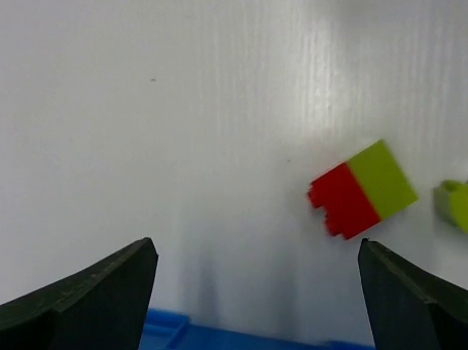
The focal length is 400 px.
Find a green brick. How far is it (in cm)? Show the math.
Location: (381, 178)
Edges: (364, 150), (400, 209)
Size in pixels = sqrt((400 - 364)^2 + (209 - 150)^2) = 69 px
True size ≈ 3.1 cm
Depth = focal length * true size / size in pixels = 400 * 3.1 / 69 = 18.0 cm
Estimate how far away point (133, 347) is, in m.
0.128
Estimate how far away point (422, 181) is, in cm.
20.7
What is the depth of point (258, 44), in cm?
21.0
